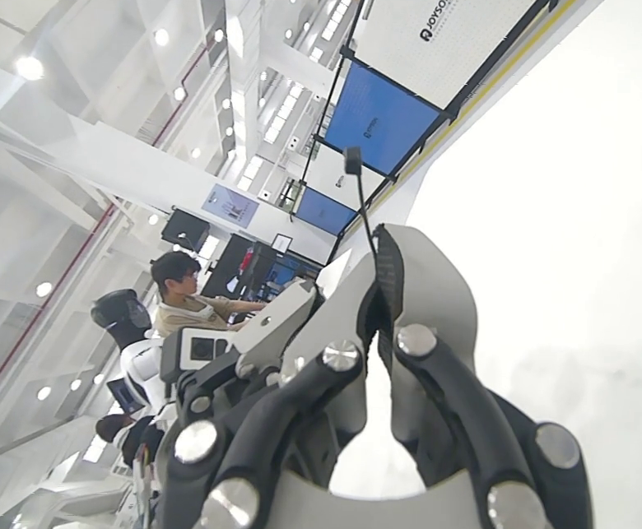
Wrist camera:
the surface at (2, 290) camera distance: 5406 millimeters
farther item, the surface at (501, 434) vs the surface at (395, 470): the surface at (395, 470)
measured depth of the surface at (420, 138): 3326 millimeters
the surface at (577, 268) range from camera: 225 millimeters
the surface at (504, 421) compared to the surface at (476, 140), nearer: the surface at (504, 421)
